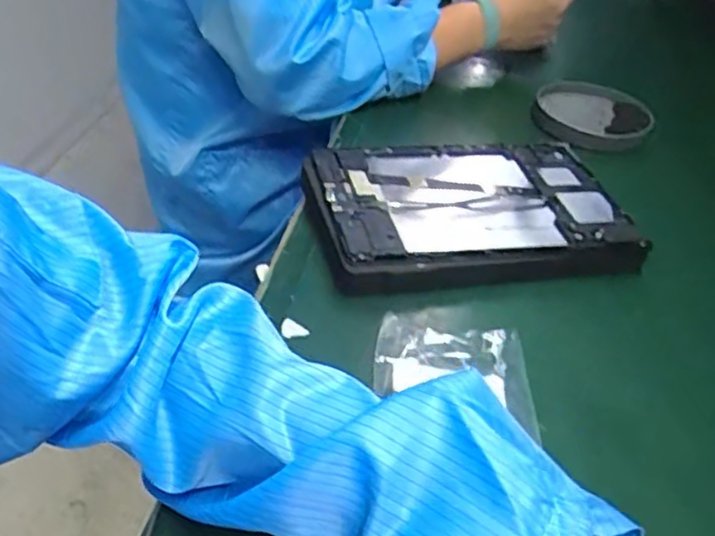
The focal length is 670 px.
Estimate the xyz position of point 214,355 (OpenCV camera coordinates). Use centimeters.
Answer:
(-6.7, 4.1, 30.6)

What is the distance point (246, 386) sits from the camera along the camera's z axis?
29.6cm

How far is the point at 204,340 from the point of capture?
0.312 m

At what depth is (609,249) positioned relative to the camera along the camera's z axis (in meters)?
0.529

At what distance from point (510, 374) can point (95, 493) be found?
0.883 metres

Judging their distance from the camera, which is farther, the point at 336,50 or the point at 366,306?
the point at 336,50

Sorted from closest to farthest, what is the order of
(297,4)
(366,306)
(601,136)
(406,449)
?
1. (406,449)
2. (366,306)
3. (297,4)
4. (601,136)

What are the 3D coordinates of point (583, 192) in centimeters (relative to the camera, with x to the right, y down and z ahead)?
(18.6, -6.2, 58.1)

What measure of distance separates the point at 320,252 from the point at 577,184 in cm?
23.8

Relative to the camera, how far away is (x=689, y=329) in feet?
1.770

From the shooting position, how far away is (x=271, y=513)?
10.91 inches

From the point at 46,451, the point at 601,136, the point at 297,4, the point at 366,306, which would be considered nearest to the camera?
the point at 366,306

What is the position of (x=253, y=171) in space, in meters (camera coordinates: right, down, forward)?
(-0.132, -0.121, 0.829)

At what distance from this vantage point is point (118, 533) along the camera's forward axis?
3.417 ft

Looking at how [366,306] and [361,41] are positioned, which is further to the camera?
[361,41]

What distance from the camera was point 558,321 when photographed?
1.755 feet

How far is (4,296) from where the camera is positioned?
9.93 inches

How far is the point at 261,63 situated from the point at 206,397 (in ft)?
1.474

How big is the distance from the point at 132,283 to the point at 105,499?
2.952 ft

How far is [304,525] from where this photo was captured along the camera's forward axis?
0.278 meters

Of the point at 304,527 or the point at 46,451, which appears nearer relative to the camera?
the point at 304,527

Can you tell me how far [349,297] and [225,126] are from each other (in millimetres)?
394

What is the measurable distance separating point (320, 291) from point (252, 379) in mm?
200
